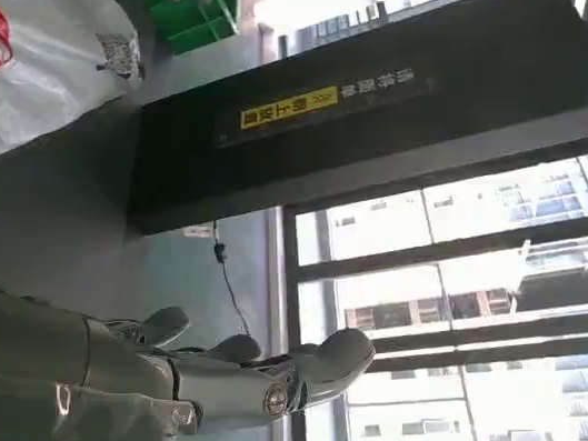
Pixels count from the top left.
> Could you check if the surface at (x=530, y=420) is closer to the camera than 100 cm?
no
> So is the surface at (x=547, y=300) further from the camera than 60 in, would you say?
yes
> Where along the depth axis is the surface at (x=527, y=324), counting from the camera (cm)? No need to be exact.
~282 cm
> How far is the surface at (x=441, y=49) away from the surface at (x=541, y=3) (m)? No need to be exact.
~0.08 m
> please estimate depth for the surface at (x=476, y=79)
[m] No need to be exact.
~0.37 m
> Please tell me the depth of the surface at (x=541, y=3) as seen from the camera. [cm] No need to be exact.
~38 cm
